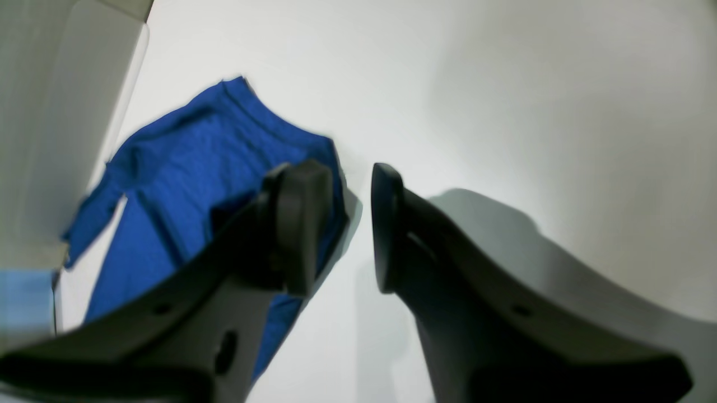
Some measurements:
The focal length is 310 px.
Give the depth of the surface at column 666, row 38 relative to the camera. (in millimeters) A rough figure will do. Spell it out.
One hundred eleven millimetres.
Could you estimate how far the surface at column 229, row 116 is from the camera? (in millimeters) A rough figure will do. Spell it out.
Two hundred eighty-five millimetres.
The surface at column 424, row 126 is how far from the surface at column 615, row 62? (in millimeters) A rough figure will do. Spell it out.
Eighty-three millimetres.
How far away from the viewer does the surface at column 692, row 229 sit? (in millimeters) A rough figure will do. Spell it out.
One hundred one millimetres.
